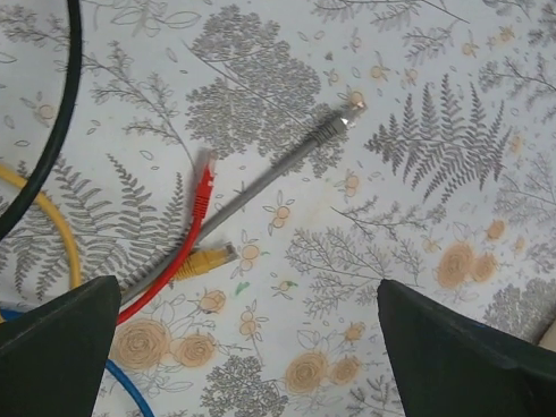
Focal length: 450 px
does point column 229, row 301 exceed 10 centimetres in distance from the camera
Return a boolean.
true

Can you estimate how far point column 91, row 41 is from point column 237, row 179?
About 11.8 centimetres apart.

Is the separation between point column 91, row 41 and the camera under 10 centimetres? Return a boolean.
false

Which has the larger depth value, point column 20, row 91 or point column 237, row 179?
Point column 237, row 179 is farther.

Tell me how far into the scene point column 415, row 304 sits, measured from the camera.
Somewhere near 11.9 centimetres.

